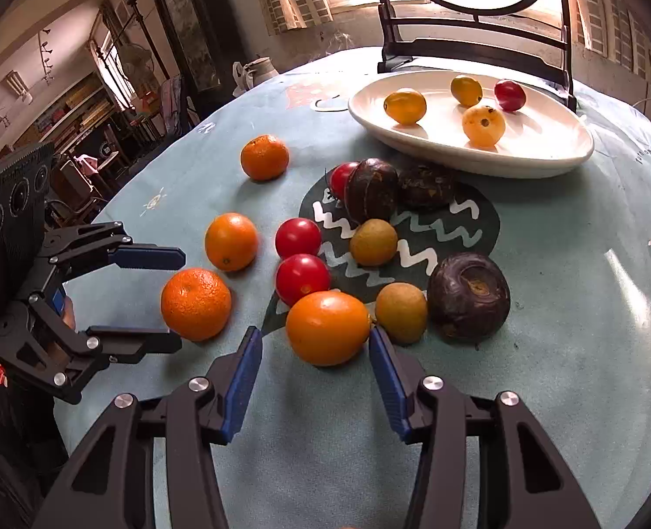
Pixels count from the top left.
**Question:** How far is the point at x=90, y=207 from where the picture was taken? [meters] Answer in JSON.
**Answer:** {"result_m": 2.085}

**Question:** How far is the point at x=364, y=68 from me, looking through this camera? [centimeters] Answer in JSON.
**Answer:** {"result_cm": 42.0}

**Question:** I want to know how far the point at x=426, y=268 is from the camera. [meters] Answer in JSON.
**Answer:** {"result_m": 0.146}

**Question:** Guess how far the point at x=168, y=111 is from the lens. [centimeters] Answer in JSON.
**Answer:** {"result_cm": 146.3}

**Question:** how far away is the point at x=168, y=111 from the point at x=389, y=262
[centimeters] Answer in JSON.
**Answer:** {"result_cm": 206.4}

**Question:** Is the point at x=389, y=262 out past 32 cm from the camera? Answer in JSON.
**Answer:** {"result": false}

